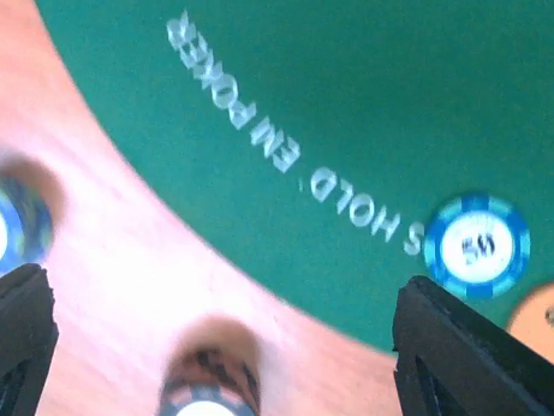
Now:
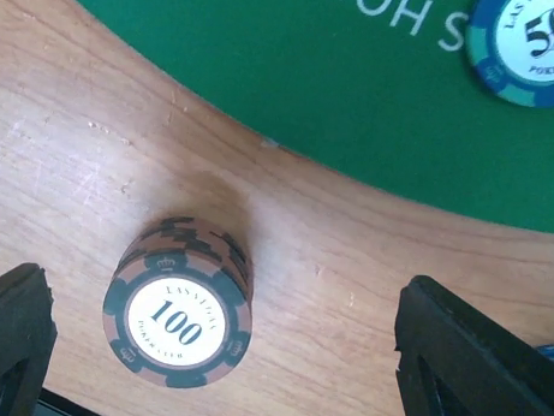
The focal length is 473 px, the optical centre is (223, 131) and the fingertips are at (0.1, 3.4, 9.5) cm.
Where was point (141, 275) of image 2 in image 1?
[185, 399]
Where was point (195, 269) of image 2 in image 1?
[226, 398]
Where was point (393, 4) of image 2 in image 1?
[374, 220]
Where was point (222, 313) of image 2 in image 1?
out of view
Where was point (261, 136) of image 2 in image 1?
[273, 295]
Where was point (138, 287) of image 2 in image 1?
[182, 409]
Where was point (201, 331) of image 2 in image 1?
out of view
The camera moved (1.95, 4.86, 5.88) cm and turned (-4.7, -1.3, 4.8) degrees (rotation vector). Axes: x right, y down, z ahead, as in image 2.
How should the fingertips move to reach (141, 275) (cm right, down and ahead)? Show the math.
In image 1: (185, 399)
Lens distortion: small
Corrected for the turn = (185, 399) rotated by (4.7, 1.3, -4.8) degrees = (217, 351)
Parallax in x = 217 − 141 = 76 px
Pixels from centre = 217 − 223 = -6 px
Depth = (focal length × move right − pixels from centre × move ahead) ÷ parallax = (473 × 1.95 − (-6) × 5.88) ÷ 76 = (922.35 − (-35.28)) ÷ 76 = 957.63 ÷ 76 = 12.6 cm
Right of the camera = (x − centre x) × depth ÷ focal length = (141 − 223) × 12.6 ÷ 473 = -2.2 cm
Down from the camera = (y − centre y) × depth ÷ focal length = (275 − 131) × 12.6 ÷ 473 = 3.8 cm
Offset = (right, down, depth) − fingertips = (-2.2, 3.8, 12.6) − (0.1, 3.4, 9.5) = (-2.3, 0.4, 3.1) cm
Between the fingers? no
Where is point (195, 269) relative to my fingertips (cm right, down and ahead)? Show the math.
In image 1: (226, 398)
Lens distortion: small
Corrected for the turn = (226, 398) rotated by (4.7, 1.3, -4.8) degrees = (256, 348)
Parallax in y = 348 − 269 = 79 px
Pixels from centre = 348 − 131 = 217 px
Depth = (focal length × move down − pixels from centre × move ahead) ÷ parallax = (473 × 4.86 − 217 × 5.88) ÷ 79 = (2298.78 − 1275.96) ÷ 79 = 1022.82 ÷ 79 = 12.9 cm
Right of the camera = (x − centre x) × depth ÷ focal length = (195 − 223) × 12.9 ÷ 473 = -0.8 cm
Down from the camera = (y − centre y) × depth ÷ focal length = (269 − 131) × 12.9 ÷ 473 = 3.8 cm
Offset = (right, down, depth) − fingertips = (-0.8, 3.8, 12.9) − (0.1, 3.4, 9.5) = (-0.9, 0.4, 3.4) cm
Between the fingers? no
